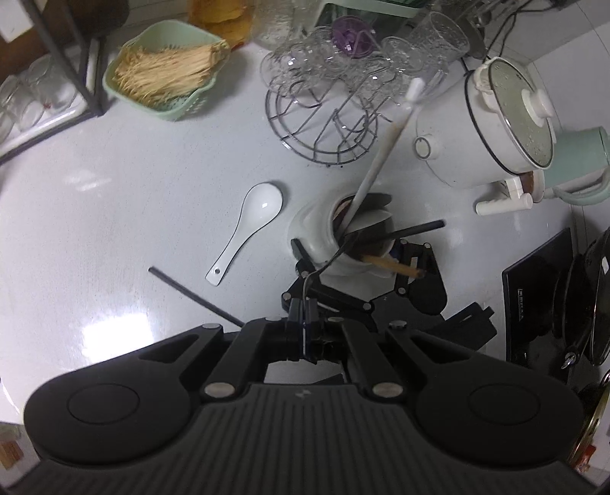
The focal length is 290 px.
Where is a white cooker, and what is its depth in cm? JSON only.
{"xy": [496, 130], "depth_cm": 28.3}
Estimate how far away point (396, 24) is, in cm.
33.3
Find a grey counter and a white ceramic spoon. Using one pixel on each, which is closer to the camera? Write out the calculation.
Grey counter: at (114, 190), depth: about 31.0 cm
White ceramic spoon: at (252, 225), depth: about 35.5 cm
Compare the depths: 31.0 < 35.5
Answer: grey counter
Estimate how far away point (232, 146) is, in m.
0.356
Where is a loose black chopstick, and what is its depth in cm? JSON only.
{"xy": [191, 295], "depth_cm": 32.9}
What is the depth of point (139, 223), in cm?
31.7
